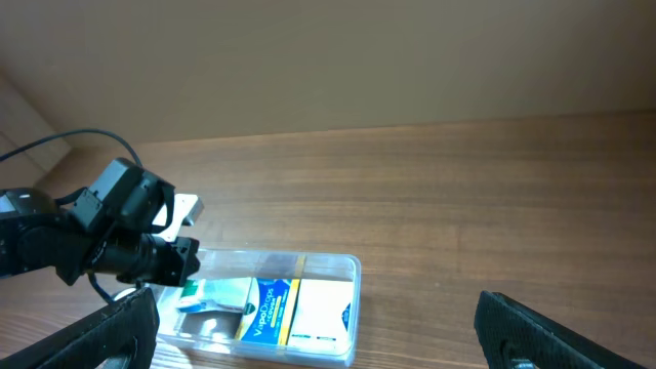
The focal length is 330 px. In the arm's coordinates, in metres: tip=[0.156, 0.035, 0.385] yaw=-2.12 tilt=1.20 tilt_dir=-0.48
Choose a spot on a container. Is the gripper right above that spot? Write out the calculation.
Container: pixel (349, 269)
Spot straight below the gripper: below the image
Gap right in the image ≈ -0.028 m
Gap up in the image ≈ 0.199 m
Image right, in the arm's axes = (cos(yaw), sin(yaw)) = (cos(-2.12), sin(-2.12)) = (-0.522, -0.853)
Image up, in the arm's axes = (-sin(yaw), cos(yaw)) = (0.853, -0.522)
Move = gap right × image right + gap up × image up = -0.028 × (-0.522, -0.853) + 0.199 × (0.853, -0.522) = (0.184, -0.080) m
New position = tip + move = (0.156, 0.035) + (0.184, -0.080) = (0.340, -0.045) m
Length of the move = √(0.184² + (-0.080)²) = 0.201 m
Lined up (within 0.02 m)? 0.201 ≥ 0.02, so no
